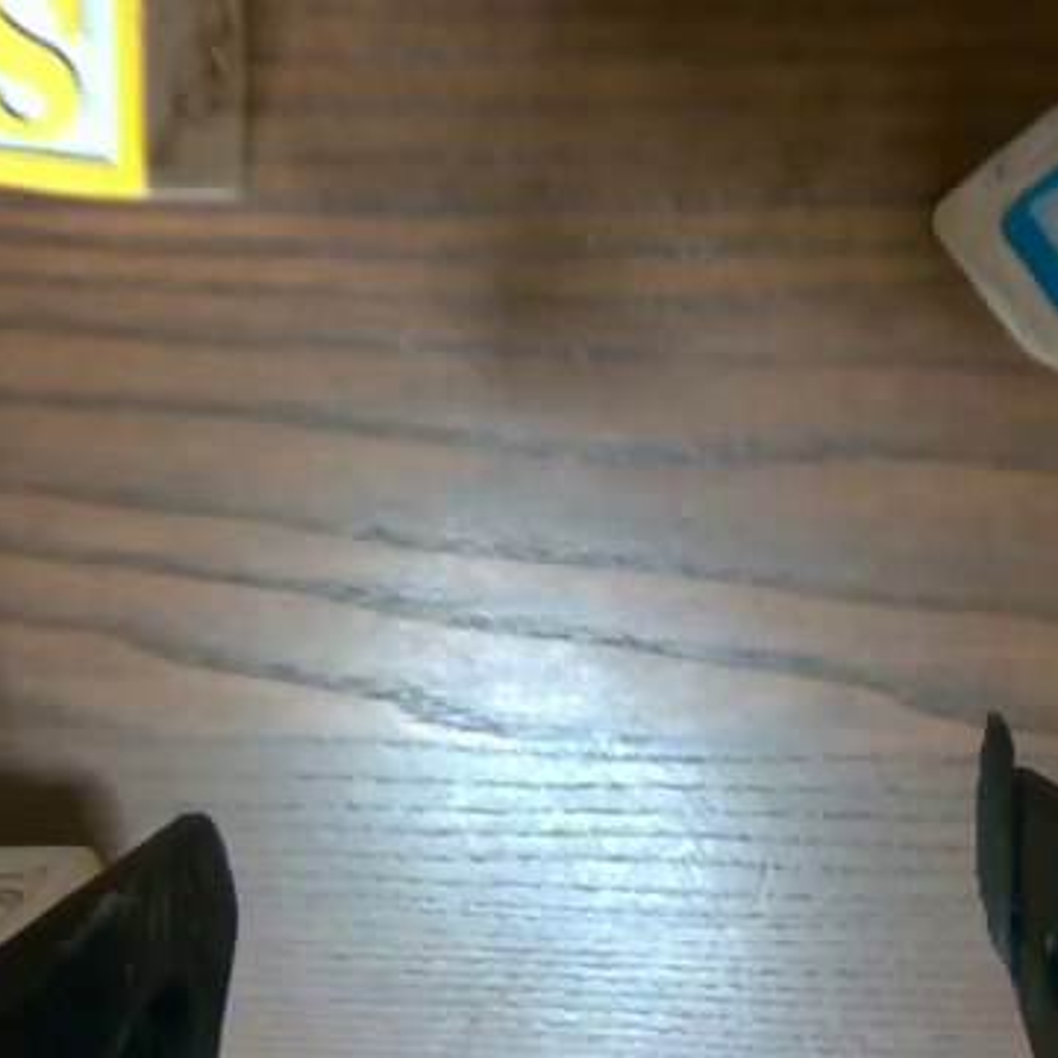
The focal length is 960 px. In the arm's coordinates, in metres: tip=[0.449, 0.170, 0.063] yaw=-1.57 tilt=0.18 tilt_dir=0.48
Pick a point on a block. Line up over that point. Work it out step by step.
Block: pixel (74, 98)
Going straight down, the gripper lands at: (614, 621)
Error right in the picture ~ -0.063 m
Error up in the picture ~ 0.077 m
Picture right, in the arm's axes = (cos(yaw), sin(yaw)) = (cos(-1.57), sin(-1.57)) = (0.001, -1.000)
Picture up, in the arm's axes = (-sin(yaw), cos(yaw)) = (1.000, 0.001)
Move = error right * picture right + error up * picture up = -0.063 * (0.001, -1.000) + 0.077 * (1.000, 0.001) = (0.077, 0.063) m
Target = tip + move = (0.449, 0.170) + (0.077, 0.063) = (0.526, 0.233) m
Length of the move = sqrt(0.077**2 + 0.063**2) = 0.099 m
Lined up to begin with (within 0.02 m)? 0.099 >= 0.02, so no
